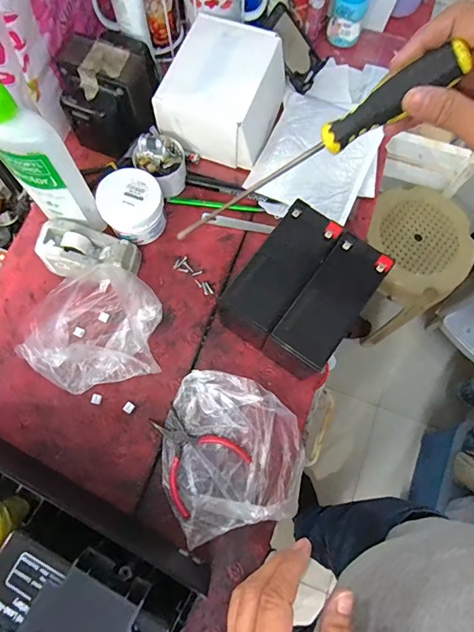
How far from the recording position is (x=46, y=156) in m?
0.398

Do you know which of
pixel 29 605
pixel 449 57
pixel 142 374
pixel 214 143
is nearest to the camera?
pixel 449 57

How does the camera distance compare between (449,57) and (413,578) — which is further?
(413,578)

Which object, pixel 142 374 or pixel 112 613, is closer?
pixel 112 613

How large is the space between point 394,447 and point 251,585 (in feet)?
3.858

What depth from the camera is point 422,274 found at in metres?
1.056

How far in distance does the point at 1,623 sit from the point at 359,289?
424 mm

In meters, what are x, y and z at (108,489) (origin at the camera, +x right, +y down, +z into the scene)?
(-0.145, 0.197, 0.451)

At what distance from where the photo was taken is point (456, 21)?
26.1 centimetres

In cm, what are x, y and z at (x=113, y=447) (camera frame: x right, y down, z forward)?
(-14.3, 15.3, 46.3)

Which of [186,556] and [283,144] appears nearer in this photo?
[186,556]

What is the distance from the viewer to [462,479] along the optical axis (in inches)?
39.62

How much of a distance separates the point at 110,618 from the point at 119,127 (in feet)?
1.653

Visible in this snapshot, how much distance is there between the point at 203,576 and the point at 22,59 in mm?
575

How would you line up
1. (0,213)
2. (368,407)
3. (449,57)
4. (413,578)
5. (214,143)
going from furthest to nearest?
(368,407) → (0,213) → (214,143) → (413,578) → (449,57)

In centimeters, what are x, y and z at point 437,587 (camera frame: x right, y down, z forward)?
(15.1, 20.4, 30.1)

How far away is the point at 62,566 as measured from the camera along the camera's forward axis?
311mm

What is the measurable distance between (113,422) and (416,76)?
43.7cm

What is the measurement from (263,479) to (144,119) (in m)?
0.463

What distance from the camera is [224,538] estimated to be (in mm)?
441

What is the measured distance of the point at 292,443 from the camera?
468 millimetres

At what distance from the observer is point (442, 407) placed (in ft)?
4.604

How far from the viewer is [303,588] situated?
1203 mm
